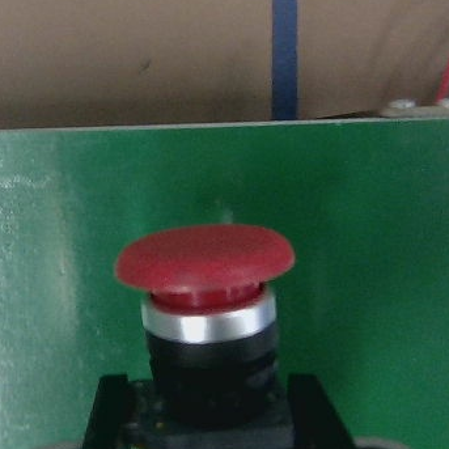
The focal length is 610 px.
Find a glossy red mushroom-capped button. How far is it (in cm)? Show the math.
Location: (199, 267)
Opposite edges: (115, 273), (292, 263)
Span in pixels = √((292 - 115)² + (273 - 263)²) = 177 px
Actual span ≈ 4.1 cm
Depth = focal length · actual span / span in pixels = 610 · 4.1 / 177 = 14.1 cm
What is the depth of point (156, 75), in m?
0.244
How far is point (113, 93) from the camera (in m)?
0.245
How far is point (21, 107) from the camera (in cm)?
24.6
